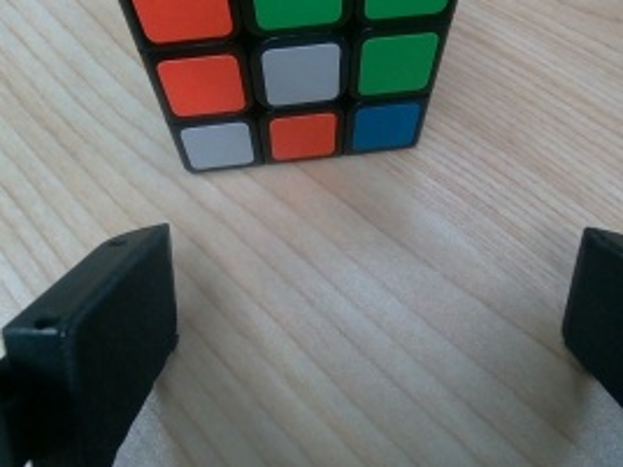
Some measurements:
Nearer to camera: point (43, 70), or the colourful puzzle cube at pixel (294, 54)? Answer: The colourful puzzle cube at pixel (294, 54).
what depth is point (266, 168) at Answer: 0.120m.
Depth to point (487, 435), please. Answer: 0.092m.
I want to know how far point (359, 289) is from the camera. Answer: 0.105m.
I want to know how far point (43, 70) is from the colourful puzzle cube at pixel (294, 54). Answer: 0.084m.
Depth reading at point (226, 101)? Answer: 0.099m.
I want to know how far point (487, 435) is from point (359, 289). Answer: 0.036m.
